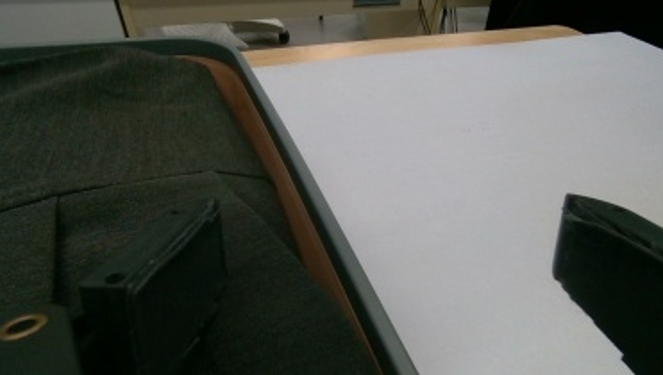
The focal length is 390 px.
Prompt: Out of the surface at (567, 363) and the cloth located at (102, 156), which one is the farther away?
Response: When the surface at (567, 363) and the cloth located at (102, 156) are compared by camera distance, the farther is the surface at (567, 363).

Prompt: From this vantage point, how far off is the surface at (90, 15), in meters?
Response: In camera coordinates, the surface at (90, 15) has a depth of 1.177 m.

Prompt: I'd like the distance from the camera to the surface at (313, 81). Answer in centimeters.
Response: From where the picture was taken, the surface at (313, 81) is about 39.9 cm away.

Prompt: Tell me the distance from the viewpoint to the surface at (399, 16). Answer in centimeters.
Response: In camera coordinates, the surface at (399, 16) has a depth of 178.4 cm.

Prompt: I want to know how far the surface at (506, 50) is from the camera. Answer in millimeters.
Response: Looking through the camera, the surface at (506, 50) is about 500 mm away.

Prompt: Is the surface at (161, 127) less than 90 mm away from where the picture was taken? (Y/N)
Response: N

